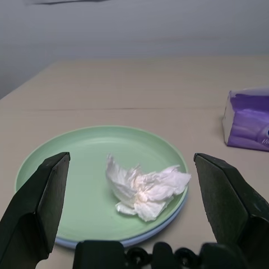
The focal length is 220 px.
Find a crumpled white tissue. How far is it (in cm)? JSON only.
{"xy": [147, 187], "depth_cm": 20.7}
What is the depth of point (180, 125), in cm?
39.1
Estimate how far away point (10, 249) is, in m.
0.063
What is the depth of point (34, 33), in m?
1.275
